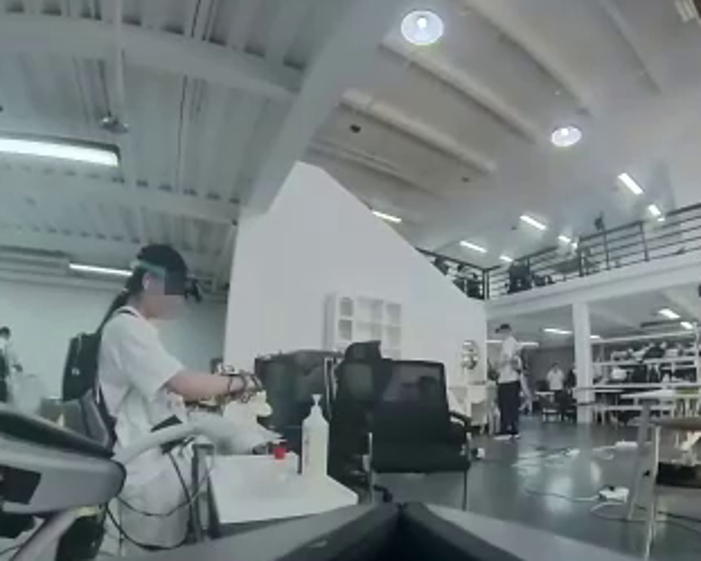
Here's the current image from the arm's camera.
* **distance from camera to the point at 233,120:** 8 ft.
* **distance from camera to the point at 512,226:** 24 ft.
* **distance from camera to the point at 188,210:** 11 ft.
* **distance from camera to the point at 524,217:** 23 ft.
* **distance from camera to the point at 231,300:** 10 ft.
* **distance from camera to the point at 415,377:** 7 ft.
* **the point at 244,127 observed depth:** 8 ft.
* **dist the point at 244,127 to the point at 415,377:** 7 ft.
